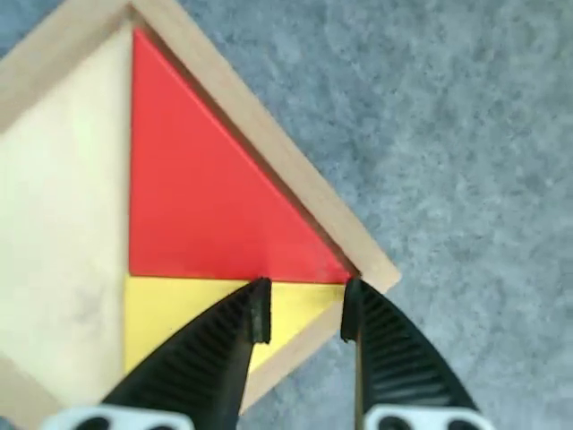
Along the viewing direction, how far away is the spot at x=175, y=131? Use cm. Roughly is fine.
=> 12 cm.
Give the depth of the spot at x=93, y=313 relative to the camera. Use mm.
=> 126 mm.
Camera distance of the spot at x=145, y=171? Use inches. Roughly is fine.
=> 5 in.
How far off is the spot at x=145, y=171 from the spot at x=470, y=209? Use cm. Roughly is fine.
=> 11 cm.
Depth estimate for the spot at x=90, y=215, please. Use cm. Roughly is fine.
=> 12 cm.
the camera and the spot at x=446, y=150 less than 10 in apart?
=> Yes.
